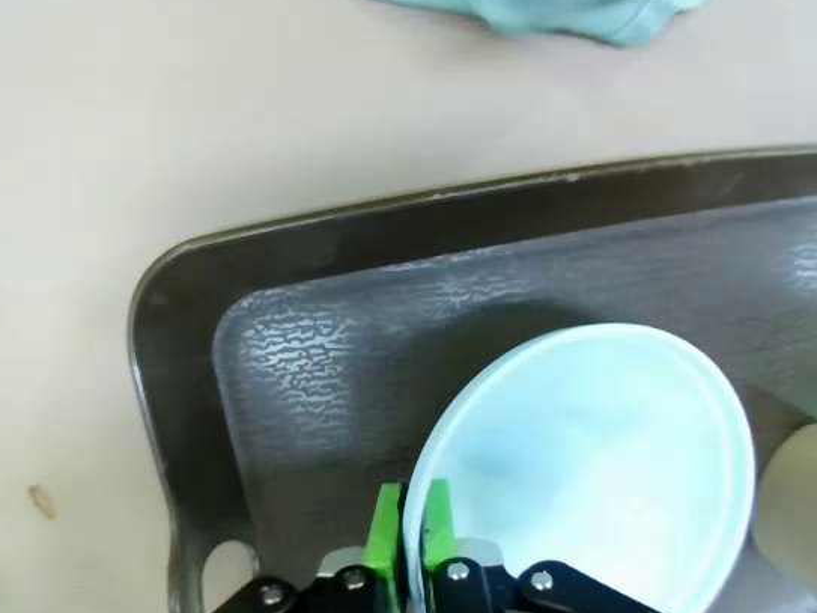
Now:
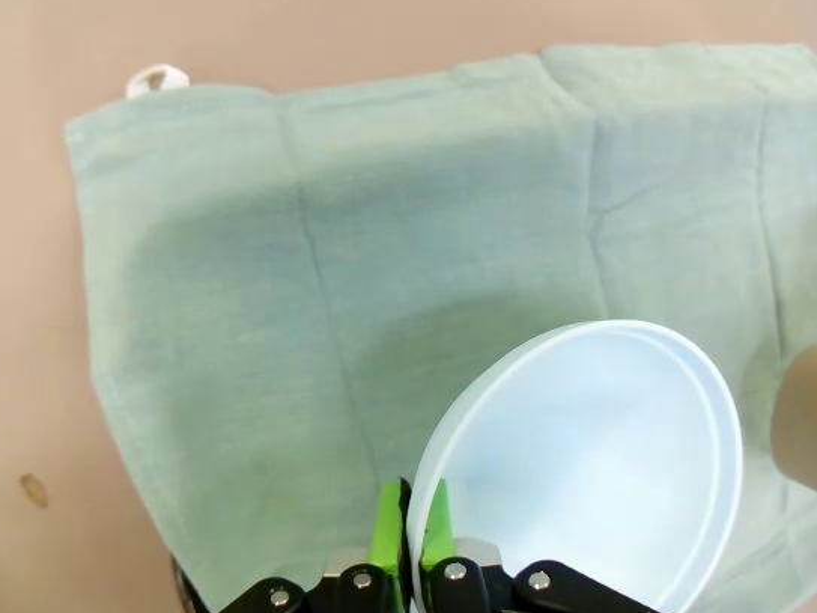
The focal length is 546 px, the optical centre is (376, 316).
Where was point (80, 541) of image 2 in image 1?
[87, 555]
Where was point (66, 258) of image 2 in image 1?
[85, 269]
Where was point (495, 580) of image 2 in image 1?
on the gripper
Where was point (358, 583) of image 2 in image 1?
on the gripper
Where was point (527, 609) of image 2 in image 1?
on the gripper
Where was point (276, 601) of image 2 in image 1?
on the gripper
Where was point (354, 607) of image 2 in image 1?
on the gripper
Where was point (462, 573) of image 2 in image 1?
on the gripper
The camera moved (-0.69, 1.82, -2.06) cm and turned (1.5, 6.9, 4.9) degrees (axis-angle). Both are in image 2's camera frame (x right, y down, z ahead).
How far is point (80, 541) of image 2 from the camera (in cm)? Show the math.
In image 1: (87, 555)
Lens distortion: too large to triangulate
Depth ≈ 17.8 cm
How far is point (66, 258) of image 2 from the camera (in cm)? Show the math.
In image 1: (85, 269)
Lens distortion: too large to triangulate
Depth ≈ 17.1 cm
